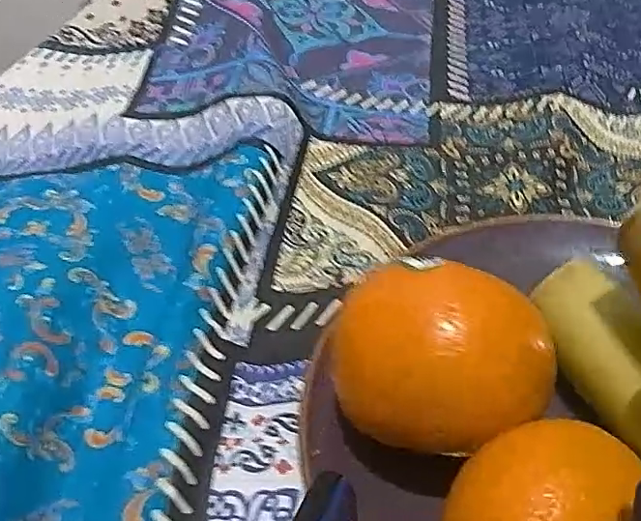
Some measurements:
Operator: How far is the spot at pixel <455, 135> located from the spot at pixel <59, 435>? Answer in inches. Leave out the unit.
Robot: 10.5
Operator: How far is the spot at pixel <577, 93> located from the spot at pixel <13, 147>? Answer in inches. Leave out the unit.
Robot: 14.3
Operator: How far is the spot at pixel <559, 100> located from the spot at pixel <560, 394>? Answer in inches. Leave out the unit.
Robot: 9.1
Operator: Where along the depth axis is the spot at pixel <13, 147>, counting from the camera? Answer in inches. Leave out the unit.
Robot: 13.1
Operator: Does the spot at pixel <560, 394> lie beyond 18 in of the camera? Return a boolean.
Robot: False
